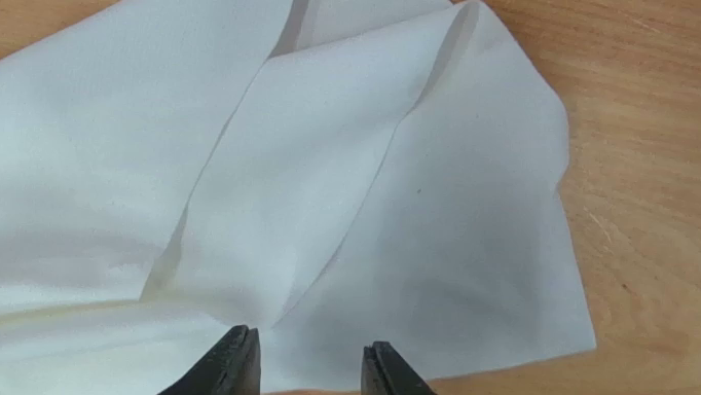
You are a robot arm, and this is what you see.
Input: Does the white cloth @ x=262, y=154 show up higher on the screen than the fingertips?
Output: yep
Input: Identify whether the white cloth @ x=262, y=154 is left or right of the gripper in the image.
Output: left
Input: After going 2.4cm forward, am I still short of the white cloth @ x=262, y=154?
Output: yep
